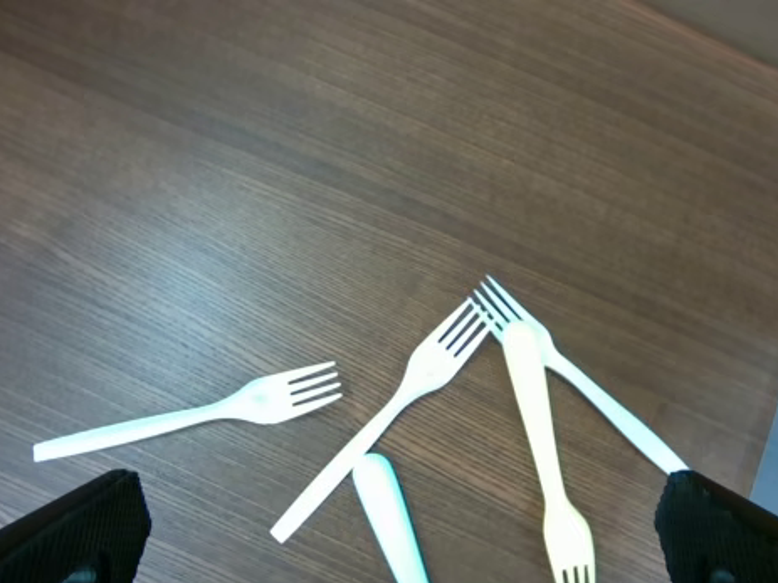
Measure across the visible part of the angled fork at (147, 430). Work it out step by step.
Physical span ≈ 16.7 cm
Edge pixels: (34, 459), (337, 383)
Apparent span = √((337 − 34)² + (459 − 383)²) = 312 px
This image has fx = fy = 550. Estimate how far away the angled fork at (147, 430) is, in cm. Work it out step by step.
Depth = focal length × physical span ÷ apparent span = 550 × 16.7 ÷ 312 = 29.4 cm
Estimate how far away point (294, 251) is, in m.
0.338
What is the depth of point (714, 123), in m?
0.397
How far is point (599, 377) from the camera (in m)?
0.334
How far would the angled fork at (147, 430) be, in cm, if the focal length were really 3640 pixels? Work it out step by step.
Depth = focal length × physical span ÷ apparent span = 3640 × 16.7 ÷ 312 = 194.8 cm
